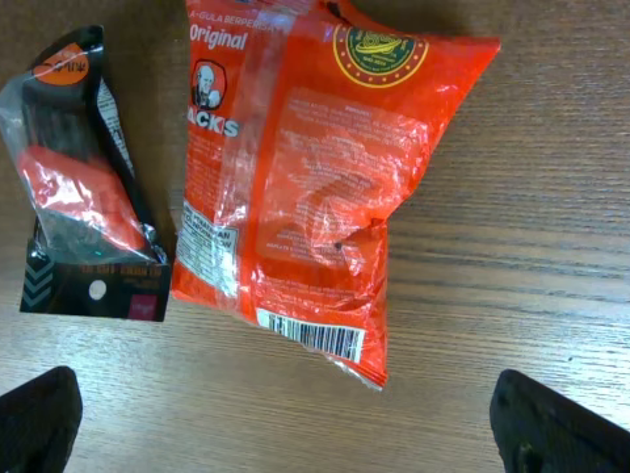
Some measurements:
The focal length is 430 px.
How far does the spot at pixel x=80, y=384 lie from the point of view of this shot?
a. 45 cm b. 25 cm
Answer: b
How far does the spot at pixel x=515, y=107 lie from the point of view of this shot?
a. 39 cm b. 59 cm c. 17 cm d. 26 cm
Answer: c
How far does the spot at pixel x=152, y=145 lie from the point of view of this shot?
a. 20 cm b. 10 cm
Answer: a
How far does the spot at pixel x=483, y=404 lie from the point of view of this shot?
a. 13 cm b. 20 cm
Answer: b
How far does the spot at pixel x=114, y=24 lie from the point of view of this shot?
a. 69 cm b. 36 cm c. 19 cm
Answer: c
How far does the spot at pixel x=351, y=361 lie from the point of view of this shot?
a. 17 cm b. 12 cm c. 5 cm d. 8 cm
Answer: a
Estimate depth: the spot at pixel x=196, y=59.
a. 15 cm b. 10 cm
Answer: a
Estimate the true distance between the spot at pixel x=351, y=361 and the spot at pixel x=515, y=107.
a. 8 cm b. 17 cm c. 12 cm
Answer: c
